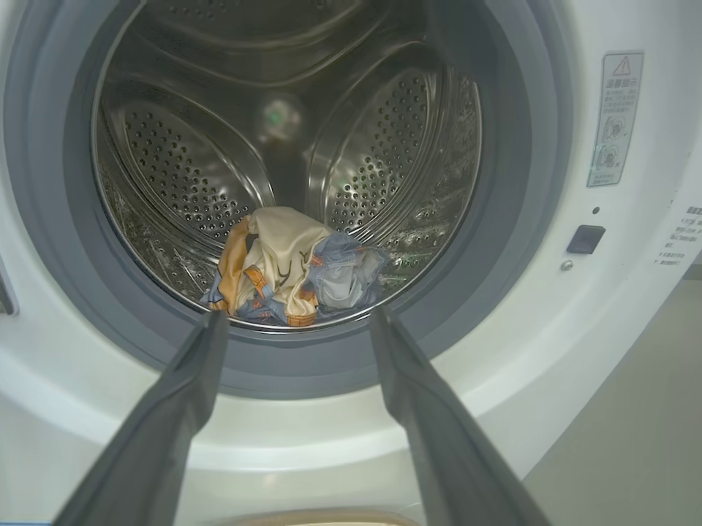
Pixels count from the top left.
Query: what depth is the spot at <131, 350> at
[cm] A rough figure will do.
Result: about 24 cm
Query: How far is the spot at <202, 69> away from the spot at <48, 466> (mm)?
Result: about 439 mm
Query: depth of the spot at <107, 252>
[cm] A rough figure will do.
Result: about 22 cm
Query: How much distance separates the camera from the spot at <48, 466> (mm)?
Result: about 273 mm
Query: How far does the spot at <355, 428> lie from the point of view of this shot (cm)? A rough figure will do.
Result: about 33 cm
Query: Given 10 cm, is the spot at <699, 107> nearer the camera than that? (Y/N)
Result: N
